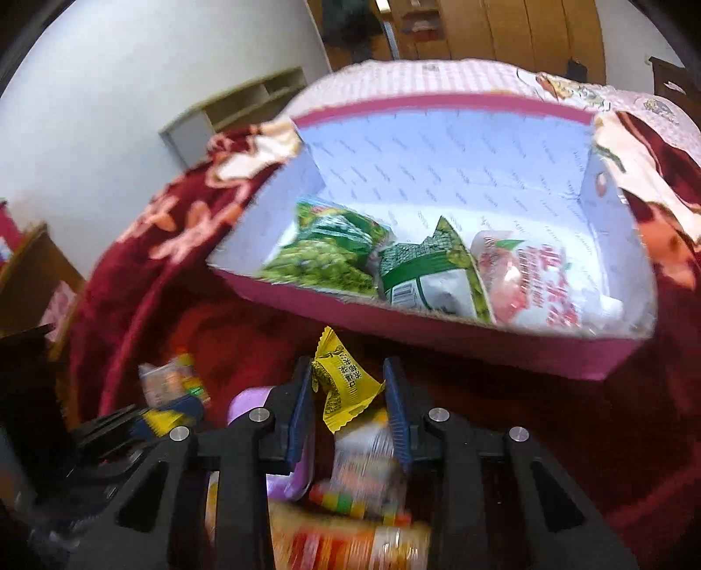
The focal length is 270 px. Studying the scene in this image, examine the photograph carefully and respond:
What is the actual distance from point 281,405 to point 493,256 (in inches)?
4.82

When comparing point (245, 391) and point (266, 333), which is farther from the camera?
point (266, 333)

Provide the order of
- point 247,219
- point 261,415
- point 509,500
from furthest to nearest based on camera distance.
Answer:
point 247,219 > point 261,415 > point 509,500

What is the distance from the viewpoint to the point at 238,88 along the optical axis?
1.10 metres

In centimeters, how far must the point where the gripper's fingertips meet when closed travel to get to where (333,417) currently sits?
2.9

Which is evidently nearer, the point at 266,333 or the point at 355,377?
the point at 355,377

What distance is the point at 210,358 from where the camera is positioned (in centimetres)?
17.5

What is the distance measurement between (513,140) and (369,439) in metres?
0.23

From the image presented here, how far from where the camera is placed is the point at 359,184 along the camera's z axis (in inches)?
10.53

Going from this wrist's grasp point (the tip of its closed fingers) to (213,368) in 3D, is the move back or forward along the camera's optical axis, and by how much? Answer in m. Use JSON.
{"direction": "forward", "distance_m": 0.040}

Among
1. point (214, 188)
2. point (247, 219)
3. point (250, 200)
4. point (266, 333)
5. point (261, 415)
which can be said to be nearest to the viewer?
point (261, 415)

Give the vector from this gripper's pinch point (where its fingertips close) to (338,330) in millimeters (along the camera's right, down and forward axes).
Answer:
(-8, -15, 39)

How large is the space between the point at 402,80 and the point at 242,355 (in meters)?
0.85

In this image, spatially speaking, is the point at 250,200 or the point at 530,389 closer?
the point at 530,389

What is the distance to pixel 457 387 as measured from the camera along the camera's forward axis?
12.4 centimetres

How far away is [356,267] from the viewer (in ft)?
0.43

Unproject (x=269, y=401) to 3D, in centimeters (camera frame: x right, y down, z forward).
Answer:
(-2.8, 3.7, 8.7)

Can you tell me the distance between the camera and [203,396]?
155 mm

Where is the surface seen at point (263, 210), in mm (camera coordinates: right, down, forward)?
(-78, -77, 231)

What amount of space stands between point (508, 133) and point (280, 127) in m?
0.57

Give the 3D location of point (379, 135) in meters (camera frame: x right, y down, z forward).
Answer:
(0.027, -0.145, 0.214)

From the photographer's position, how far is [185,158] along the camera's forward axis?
1.24 m

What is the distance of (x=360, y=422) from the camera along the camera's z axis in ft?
0.37

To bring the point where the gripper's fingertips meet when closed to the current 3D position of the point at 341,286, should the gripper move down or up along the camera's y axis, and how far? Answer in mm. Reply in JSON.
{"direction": "up", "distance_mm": 41}

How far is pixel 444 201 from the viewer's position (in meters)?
0.21

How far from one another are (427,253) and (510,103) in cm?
15.0

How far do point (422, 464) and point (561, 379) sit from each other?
98 mm
